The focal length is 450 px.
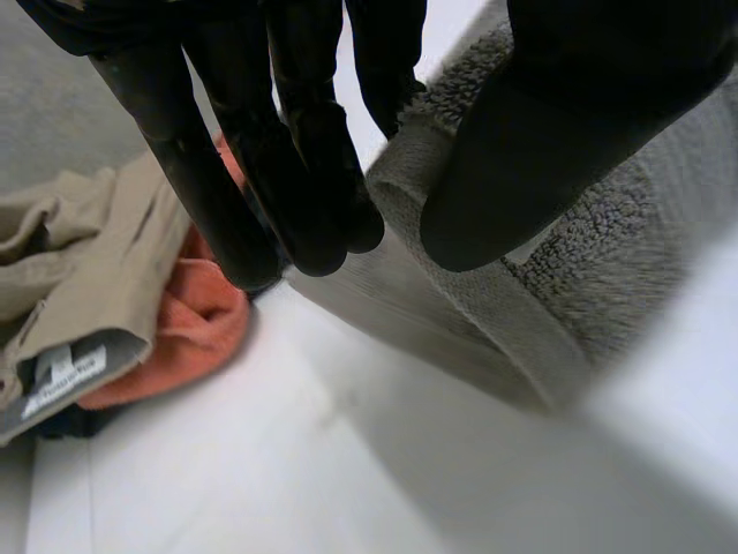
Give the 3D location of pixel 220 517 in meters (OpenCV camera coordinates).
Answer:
(-0.084, 0.132, 0.251)

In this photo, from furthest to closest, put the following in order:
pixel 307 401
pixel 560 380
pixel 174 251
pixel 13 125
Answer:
pixel 13 125
pixel 174 251
pixel 307 401
pixel 560 380

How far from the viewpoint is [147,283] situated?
0.296 m

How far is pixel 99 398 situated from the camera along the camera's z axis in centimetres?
32.3

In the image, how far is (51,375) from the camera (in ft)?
1.023

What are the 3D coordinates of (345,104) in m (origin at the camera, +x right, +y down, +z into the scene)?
(-0.026, -0.185, 0.473)

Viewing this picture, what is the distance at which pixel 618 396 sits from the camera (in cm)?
17.4

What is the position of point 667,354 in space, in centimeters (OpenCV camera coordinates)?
(11.4, 2.8, 17.2)

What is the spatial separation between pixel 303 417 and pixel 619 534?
6.41 inches

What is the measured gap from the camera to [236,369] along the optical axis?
12.55 inches

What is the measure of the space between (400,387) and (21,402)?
10.93 inches

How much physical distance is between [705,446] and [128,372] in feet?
1.057

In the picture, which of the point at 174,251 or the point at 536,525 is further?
the point at 174,251

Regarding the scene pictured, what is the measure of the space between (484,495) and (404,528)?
0.126 feet

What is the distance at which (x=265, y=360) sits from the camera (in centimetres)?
30.6

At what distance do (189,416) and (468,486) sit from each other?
0.217 meters

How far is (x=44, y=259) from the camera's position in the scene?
380 mm

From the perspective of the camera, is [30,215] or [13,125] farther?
[13,125]

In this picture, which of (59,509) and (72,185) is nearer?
(59,509)

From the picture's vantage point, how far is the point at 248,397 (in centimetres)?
29.5

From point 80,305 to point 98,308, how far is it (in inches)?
1.09

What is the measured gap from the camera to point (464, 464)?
19.2 cm

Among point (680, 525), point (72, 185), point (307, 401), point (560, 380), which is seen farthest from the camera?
point (72, 185)
